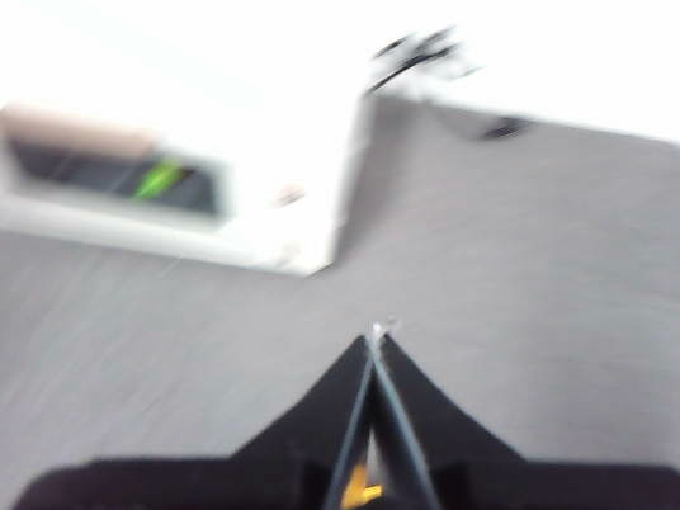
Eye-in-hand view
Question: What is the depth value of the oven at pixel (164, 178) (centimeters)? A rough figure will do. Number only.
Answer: 54

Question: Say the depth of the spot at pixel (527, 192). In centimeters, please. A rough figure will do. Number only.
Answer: 75

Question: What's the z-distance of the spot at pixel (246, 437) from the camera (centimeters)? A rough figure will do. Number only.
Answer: 53

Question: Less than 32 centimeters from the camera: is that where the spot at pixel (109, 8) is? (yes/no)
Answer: No

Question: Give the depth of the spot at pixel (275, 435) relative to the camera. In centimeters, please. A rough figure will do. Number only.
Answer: 9

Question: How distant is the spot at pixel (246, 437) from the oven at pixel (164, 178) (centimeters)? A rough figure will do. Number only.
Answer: 25

